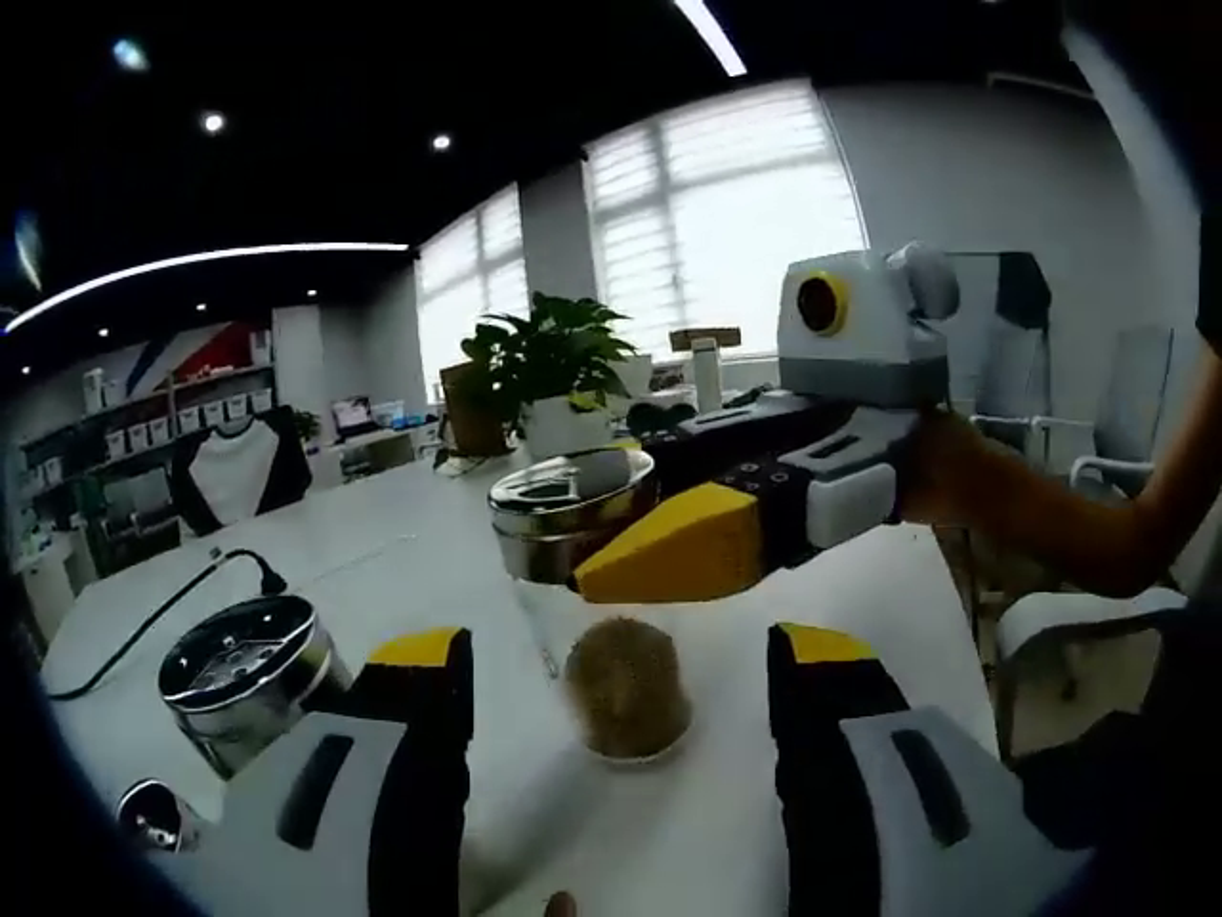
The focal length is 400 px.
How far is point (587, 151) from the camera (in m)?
2.329
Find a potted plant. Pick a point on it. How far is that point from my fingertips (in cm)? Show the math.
Where the fingertips would meet: at (615, 608), depth ≈ 12.4 cm
Potted plant: at (545, 373), depth ≈ 84.0 cm
Forward = object depth − fingertip depth = 84.0 − 12.4 = 71.6 cm
Right of the fingertips ≈ -16.5 cm
Down from the fingertips ≈ -22.3 cm
Straight-line distance = √(forward² + right² + down²) = √(71.6² + (-16.5)² + (-22.3)²) = 76.8 cm
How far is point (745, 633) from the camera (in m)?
0.223
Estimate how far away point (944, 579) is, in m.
0.210
